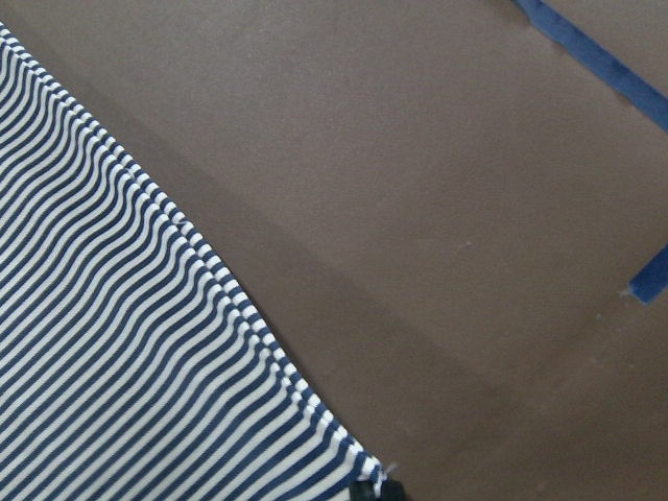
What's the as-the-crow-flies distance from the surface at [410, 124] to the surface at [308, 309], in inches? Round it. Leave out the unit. 3
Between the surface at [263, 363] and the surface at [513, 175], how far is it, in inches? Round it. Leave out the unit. 5
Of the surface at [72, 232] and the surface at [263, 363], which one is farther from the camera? surface at [72, 232]
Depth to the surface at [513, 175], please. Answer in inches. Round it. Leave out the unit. 8
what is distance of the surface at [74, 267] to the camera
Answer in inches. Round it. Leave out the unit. 8
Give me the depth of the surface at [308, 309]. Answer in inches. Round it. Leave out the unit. 8
